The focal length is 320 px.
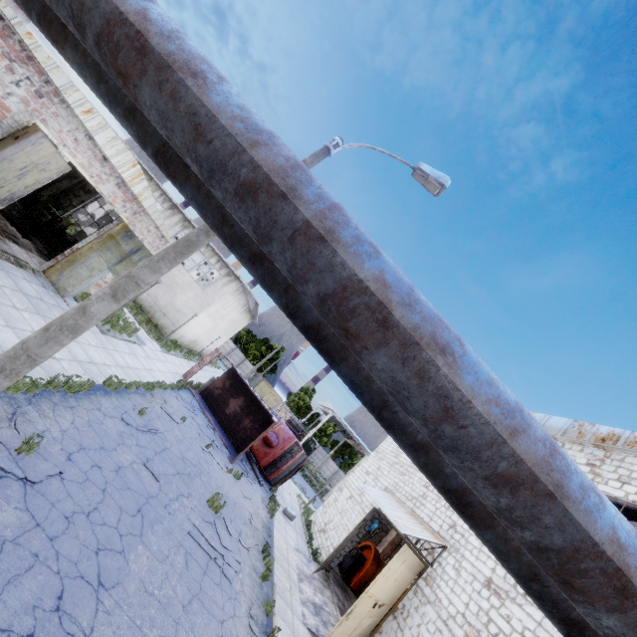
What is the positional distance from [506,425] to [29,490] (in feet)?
24.8

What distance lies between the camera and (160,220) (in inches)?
609

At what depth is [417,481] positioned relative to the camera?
653 inches

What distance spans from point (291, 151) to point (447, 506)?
15621mm

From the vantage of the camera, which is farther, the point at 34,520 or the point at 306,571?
the point at 306,571

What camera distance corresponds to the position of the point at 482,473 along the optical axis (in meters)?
1.80

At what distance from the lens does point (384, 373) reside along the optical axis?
1.89m

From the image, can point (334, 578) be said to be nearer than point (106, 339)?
No

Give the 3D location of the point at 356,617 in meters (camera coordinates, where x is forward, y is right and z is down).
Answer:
(10.00, 1.20, 9.39)

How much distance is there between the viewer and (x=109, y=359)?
42.8ft

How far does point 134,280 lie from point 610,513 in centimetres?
678

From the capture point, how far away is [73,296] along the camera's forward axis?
14.0 m

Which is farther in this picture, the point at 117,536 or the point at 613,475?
the point at 613,475

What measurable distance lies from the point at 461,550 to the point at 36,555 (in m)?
12.1

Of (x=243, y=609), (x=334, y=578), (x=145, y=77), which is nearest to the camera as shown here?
(x=145, y=77)

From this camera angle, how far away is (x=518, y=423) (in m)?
1.77

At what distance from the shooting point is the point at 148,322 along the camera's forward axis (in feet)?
78.5

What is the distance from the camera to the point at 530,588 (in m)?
2.71

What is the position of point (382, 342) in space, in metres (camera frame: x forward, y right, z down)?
(1.82, 0.37, 0.14)

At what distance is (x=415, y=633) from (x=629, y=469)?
26.6 feet

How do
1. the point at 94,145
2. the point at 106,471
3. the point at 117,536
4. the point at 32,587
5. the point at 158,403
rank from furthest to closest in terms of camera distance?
1. the point at 158,403
2. the point at 94,145
3. the point at 106,471
4. the point at 117,536
5. the point at 32,587

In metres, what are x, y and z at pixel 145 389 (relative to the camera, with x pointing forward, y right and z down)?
(14.02, -7.60, 3.13)

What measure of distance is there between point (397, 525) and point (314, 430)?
96.8 feet
